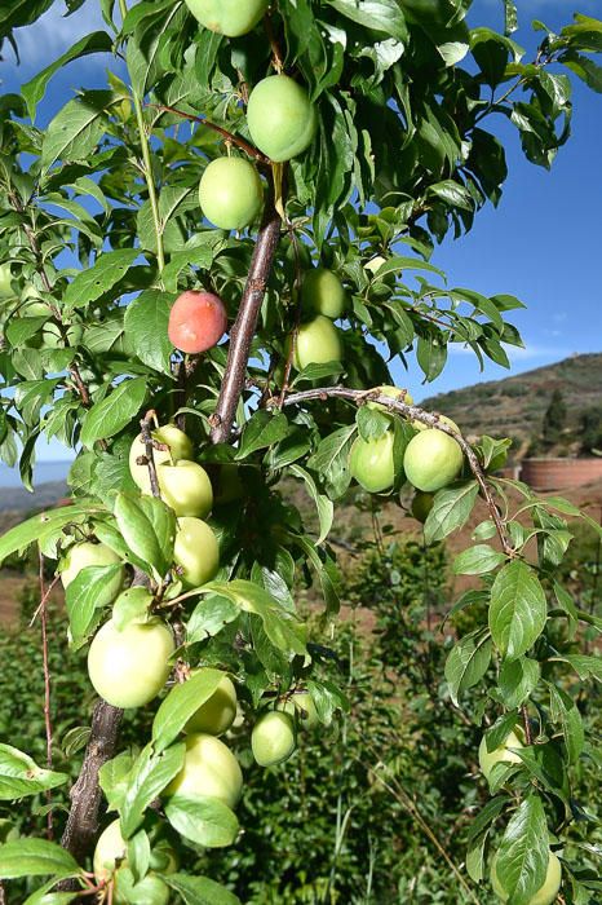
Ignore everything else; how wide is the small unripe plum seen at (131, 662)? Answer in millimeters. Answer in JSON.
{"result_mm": 42}
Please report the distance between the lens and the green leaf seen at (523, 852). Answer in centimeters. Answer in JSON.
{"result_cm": 57.3}
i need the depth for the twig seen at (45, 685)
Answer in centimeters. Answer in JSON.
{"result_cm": 69.0}
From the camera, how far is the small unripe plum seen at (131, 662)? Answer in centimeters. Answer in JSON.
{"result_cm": 48.9}
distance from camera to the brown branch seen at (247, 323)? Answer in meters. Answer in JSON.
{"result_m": 0.588}
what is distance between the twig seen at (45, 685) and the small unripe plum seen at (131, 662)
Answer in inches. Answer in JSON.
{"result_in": 8.8}
